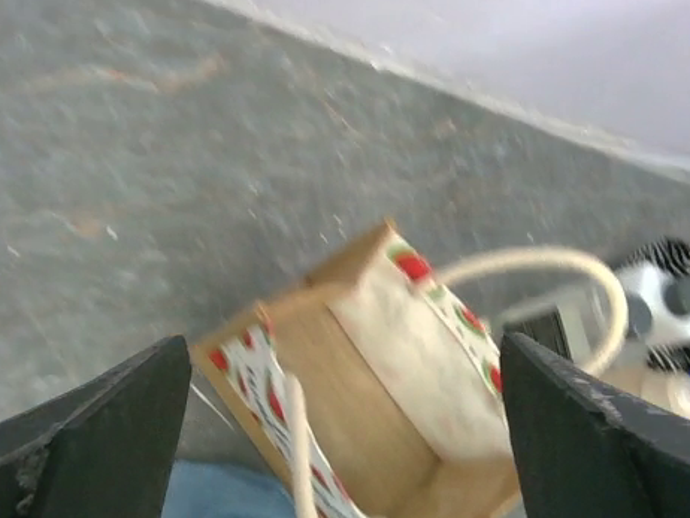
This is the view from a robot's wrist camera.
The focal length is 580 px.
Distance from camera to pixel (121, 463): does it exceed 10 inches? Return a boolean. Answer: False
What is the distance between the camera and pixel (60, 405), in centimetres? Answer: 9.9 centimetres.
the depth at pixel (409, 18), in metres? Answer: Approximately 0.613 metres.
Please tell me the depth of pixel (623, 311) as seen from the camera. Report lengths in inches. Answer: Its depth is about 13.7 inches.
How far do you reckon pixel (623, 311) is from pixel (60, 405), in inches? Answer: 12.9 inches or so.
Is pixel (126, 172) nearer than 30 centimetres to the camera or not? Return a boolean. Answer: False
